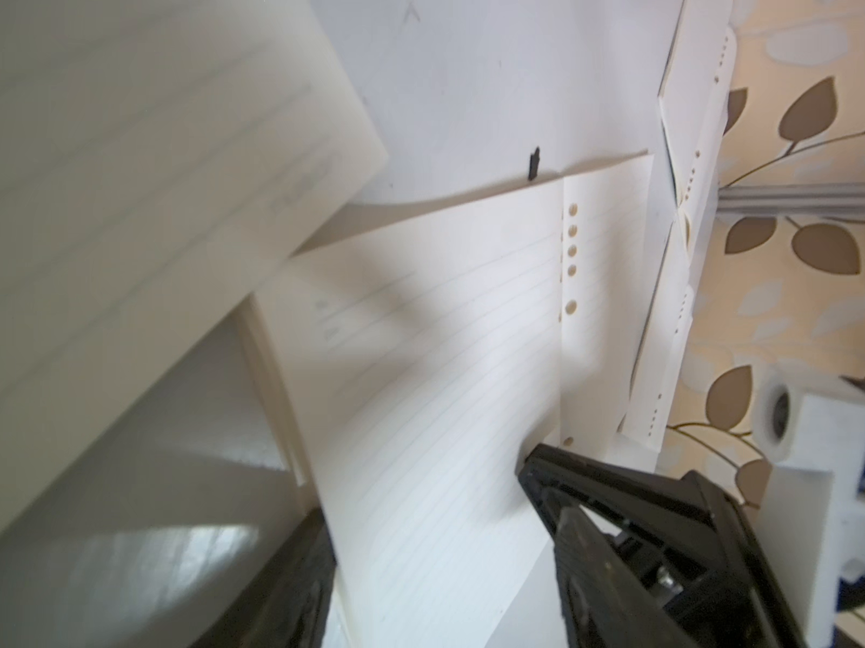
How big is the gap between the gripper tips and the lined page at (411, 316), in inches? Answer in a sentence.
From the end effector fingertips to the lined page at (411, 316) it is 2.2 in.
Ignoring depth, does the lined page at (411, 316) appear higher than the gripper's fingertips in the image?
Yes.
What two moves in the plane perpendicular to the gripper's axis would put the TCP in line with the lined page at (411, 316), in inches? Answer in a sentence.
The sideways and vertical offset from the gripper's axis to the lined page at (411, 316) is 0.4 in to the left and 1.6 in up.
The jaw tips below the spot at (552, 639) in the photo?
No.
